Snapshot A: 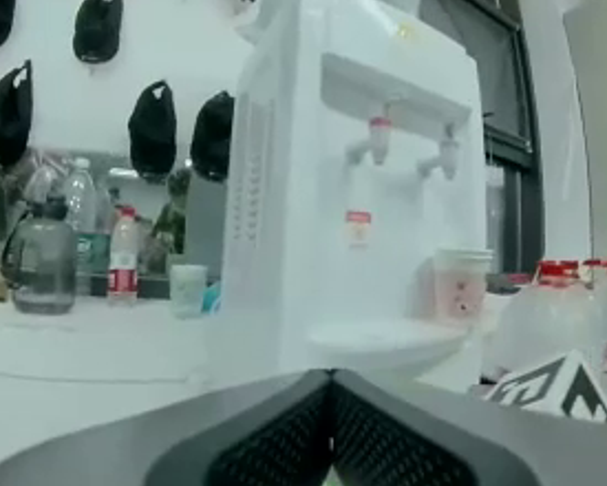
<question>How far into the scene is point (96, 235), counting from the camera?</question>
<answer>698 mm</answer>
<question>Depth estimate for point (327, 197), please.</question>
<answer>343 mm</answer>
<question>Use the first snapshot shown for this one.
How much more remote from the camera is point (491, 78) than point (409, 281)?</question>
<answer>981 mm</answer>
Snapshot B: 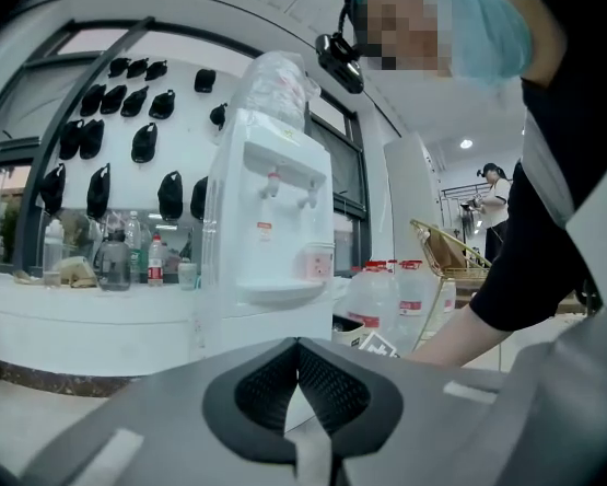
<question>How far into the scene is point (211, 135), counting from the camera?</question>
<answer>852 mm</answer>
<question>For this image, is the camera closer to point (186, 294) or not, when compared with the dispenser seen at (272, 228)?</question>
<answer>No</answer>
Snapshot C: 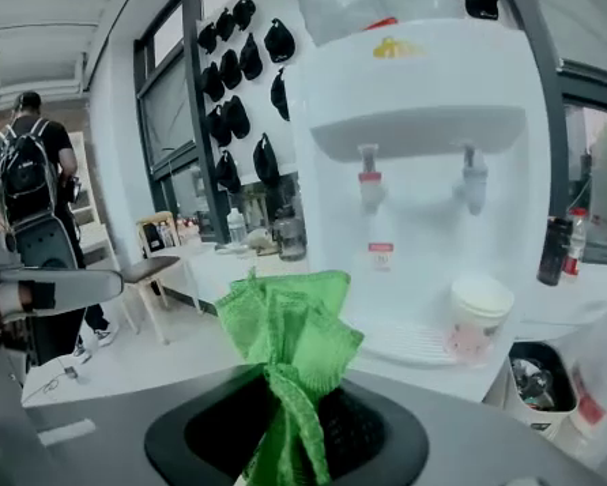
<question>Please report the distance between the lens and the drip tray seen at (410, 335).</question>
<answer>254 mm</answer>
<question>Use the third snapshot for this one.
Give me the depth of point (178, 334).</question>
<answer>978 mm</answer>
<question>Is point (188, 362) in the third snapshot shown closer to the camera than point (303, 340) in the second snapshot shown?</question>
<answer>No</answer>
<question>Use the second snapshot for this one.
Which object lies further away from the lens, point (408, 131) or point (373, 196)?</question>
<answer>Point (408, 131)</answer>
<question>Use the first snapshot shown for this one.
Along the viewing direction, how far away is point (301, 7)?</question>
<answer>296 mm</answer>
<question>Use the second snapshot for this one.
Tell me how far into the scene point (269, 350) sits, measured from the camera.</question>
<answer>86 mm</answer>
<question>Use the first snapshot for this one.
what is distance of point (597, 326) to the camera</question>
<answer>646 mm</answer>
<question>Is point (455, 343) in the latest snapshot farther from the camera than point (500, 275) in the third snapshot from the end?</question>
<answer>No</answer>
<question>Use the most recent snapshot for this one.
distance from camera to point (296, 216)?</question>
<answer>821 mm</answer>
